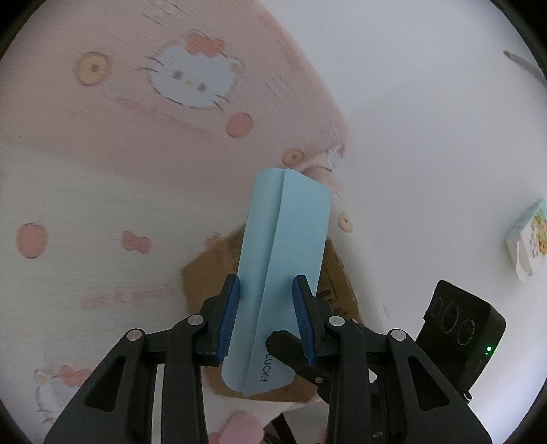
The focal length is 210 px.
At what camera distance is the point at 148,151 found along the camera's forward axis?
0.34m

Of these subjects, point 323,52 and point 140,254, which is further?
point 323,52

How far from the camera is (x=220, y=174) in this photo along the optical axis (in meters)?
0.49

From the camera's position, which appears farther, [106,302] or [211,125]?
[211,125]

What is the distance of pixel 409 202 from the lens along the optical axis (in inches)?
20.81

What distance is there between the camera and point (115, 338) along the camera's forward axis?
0.19 metres

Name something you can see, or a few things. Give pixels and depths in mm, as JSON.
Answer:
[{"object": "light blue folded case", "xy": [283, 259], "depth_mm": 110}, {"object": "box", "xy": [204, 273], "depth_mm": 307}]

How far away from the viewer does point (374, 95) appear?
57.3 centimetres

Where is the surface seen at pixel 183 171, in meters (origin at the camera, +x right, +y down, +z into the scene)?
(-0.186, -0.120, 0.424)

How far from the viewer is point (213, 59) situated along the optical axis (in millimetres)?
282

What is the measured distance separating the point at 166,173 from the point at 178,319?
0.29 meters

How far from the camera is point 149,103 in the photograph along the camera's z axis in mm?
282

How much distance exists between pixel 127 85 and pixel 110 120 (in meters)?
0.07

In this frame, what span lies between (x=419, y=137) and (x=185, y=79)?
2.241 ft

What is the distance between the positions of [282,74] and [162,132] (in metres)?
0.28

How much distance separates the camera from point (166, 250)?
33.1cm

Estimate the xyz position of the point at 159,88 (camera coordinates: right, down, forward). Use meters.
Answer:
(-0.190, -0.241, 0.273)

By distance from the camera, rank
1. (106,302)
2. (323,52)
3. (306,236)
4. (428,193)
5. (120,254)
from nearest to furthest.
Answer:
1. (306,236)
2. (106,302)
3. (120,254)
4. (323,52)
5. (428,193)
